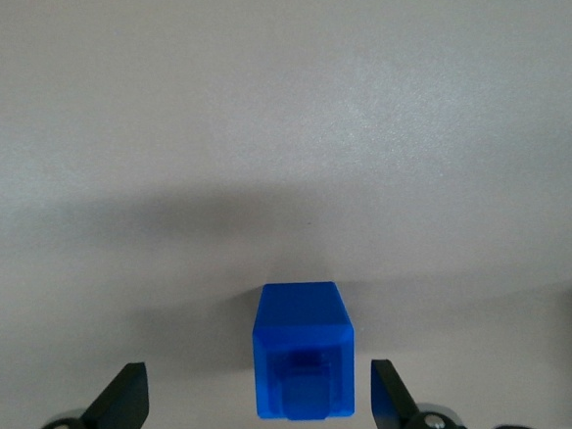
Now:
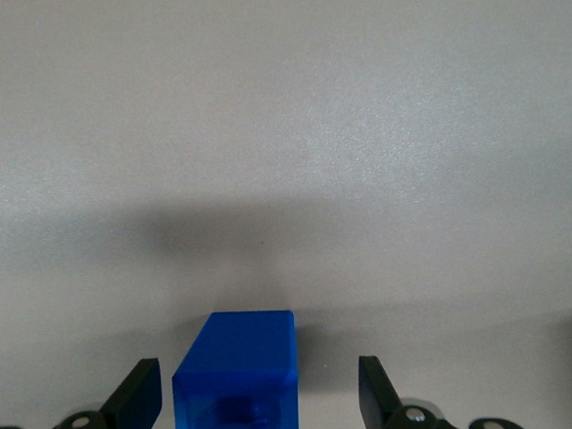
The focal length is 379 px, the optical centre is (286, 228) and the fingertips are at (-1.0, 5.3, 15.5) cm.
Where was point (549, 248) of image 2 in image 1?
[559, 226]
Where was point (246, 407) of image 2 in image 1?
[314, 354]
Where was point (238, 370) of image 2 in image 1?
[305, 326]
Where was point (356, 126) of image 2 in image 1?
[391, 121]
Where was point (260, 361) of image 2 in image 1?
[321, 319]
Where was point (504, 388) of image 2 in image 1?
[517, 348]
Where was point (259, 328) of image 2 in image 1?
[311, 295]
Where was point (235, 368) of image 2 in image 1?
[302, 325]
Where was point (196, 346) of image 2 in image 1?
[263, 309]
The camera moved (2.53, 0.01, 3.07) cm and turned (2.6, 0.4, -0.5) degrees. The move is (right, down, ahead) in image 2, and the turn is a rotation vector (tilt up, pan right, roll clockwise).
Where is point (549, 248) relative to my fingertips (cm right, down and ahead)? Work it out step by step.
Same point in image 1: (559, 226)
Lens distortion: small
Without the rotation = (559, 226) rotated by (-2.6, -0.4, 0.5) degrees = (555, 246)
Disparity in x = 555 - 549 = 6 px, too small to triangulate
Depth by eye ≈ 20.2 cm
Right of the camera ≈ 14.2 cm
Down from the camera ≈ 1.0 cm
Offset = (right, down, depth) - fingertips = (14.2, 1.0, 20.2) - (-1.0, 5.3, 15.5) = (15.2, -4.3, 4.7) cm
Between the fingers? no
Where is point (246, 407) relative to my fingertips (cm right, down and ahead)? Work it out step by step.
Same point in image 1: (314, 354)
Lens distortion: small
Without the rotation = (314, 354) rotated by (-2.6, -0.4, 0.5) degrees = (311, 374)
Disparity in x = 311 - 246 = 65 px
Pixels from centre = 311 - 286 = 25 px
Depth = (focal length · move right - pixels from centre · move ahead) / disparity = (379 · 2.53 - 25 · 3.07) / 65 = (958.87 - 76.75) / 65 = 882.12 / 65 = 13.6 cm
Right of the camera = (x - centre x) · depth / focal length = (246 - 286) · 13.6 / 379 = -1.4 cm
Down from the camera = (y - centre y) · depth / focal length = (407 - 228) · 13.6 / 379 = 6.4 cm
Offset = (right, down, depth) - fingertips = (-1.4, 6.4, 13.6) - (-1.0, 5.3, 15.5) = (-0.4, 1.1, -1.9) cm
Between the fingers? yes
